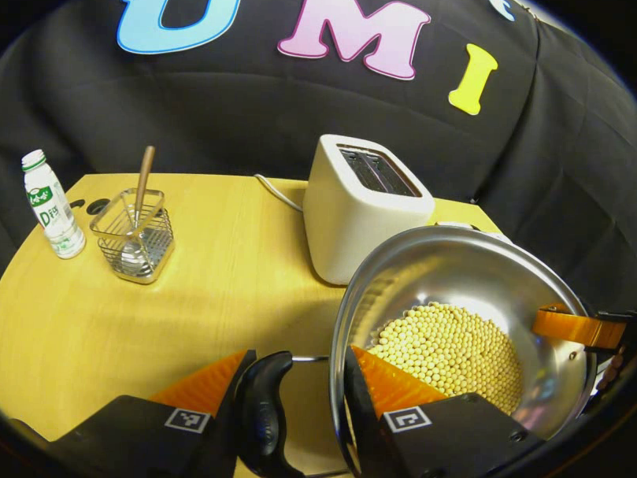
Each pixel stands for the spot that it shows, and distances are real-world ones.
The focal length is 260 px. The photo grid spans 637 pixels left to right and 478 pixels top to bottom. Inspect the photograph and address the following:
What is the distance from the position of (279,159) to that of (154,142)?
34.2 cm

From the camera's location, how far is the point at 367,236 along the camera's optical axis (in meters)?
0.291

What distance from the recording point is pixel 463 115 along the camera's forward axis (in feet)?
2.039

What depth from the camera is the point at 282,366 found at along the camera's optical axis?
0.113 m

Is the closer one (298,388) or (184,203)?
(298,388)

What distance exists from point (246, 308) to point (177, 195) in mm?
309

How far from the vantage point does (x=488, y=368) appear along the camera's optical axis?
0.565 ft

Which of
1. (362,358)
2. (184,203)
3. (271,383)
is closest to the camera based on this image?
(271,383)

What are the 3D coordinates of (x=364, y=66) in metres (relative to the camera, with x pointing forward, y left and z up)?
(0.482, -0.121, 0.481)

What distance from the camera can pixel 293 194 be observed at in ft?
1.735

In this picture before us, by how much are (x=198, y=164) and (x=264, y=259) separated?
0.417 metres

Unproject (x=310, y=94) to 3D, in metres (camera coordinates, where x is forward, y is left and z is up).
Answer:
(0.529, 0.013, 0.398)

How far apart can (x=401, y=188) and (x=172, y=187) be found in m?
0.447

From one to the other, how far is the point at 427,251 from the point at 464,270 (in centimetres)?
6.3

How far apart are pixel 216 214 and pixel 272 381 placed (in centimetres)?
38.8

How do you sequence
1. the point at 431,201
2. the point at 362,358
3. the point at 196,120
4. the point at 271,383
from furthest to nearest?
1. the point at 196,120
2. the point at 431,201
3. the point at 362,358
4. the point at 271,383

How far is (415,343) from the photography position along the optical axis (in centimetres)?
19.1

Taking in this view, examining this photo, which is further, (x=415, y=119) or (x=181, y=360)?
(x=415, y=119)

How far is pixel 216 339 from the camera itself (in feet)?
0.851

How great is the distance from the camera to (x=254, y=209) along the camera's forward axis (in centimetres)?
46.4

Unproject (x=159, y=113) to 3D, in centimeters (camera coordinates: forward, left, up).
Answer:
(45.4, 37.8, 34.7)

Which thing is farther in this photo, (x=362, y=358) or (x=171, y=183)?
(x=171, y=183)

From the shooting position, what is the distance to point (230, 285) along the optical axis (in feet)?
1.061
